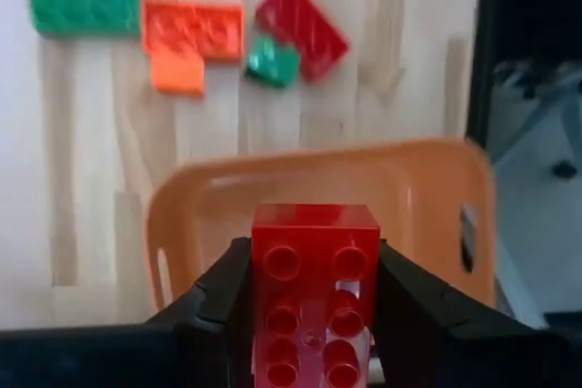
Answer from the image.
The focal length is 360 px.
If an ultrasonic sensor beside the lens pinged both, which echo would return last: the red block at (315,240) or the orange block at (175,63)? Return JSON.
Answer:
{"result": "the orange block"}
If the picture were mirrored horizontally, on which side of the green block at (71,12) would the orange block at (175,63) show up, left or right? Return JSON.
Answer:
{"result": "left"}
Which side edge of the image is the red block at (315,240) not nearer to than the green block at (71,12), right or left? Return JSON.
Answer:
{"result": "left"}
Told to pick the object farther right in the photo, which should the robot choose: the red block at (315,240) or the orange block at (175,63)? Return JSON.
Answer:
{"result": "the red block"}
